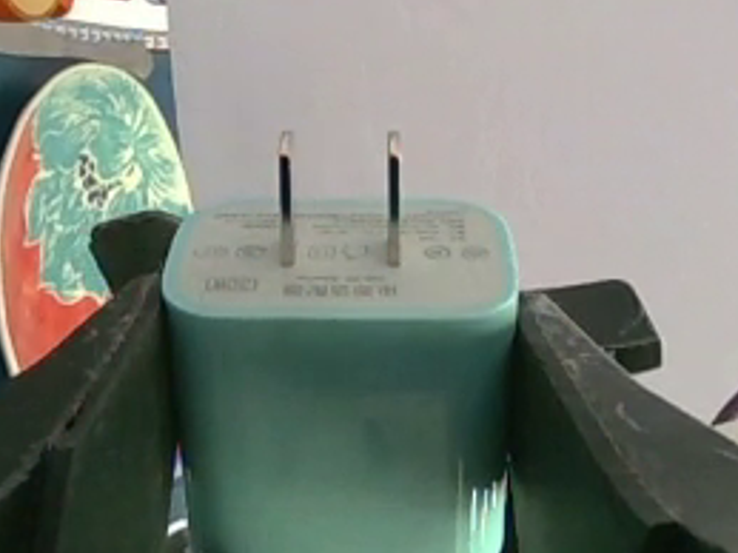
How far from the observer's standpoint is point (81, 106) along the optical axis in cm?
59.4

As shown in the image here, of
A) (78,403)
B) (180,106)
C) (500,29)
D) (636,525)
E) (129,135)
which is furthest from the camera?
(180,106)

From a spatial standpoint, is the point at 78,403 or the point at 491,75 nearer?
the point at 78,403

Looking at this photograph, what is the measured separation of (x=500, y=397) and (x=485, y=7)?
2.058 feet

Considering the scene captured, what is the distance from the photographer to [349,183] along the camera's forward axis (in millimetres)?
760

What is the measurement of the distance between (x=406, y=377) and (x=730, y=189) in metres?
0.62

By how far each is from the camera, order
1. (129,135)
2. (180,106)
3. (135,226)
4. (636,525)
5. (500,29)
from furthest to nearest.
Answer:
1. (180,106)
2. (500,29)
3. (129,135)
4. (135,226)
5. (636,525)

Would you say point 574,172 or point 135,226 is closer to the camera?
point 135,226

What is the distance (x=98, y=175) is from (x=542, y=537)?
21.34 inches

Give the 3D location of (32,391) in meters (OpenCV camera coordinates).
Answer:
(-0.032, 0.011, 0.106)

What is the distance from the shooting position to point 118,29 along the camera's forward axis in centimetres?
67.4

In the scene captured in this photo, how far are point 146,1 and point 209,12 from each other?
0.225 feet

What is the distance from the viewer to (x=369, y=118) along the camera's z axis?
2.466 ft

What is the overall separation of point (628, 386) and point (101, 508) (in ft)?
0.17

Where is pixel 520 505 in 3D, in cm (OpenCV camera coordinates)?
(1.8, 2.7, 13.6)

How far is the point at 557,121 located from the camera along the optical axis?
72.4cm

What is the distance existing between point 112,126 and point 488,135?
25.0 cm

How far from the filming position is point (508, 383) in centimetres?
13.3

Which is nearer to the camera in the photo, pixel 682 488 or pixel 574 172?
pixel 682 488

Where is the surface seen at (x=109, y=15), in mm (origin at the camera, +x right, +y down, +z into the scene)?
(-158, -159, 663)

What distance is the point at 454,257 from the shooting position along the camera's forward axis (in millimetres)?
133

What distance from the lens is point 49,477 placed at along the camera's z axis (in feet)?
0.28

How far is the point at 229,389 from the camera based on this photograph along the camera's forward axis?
0.13 m
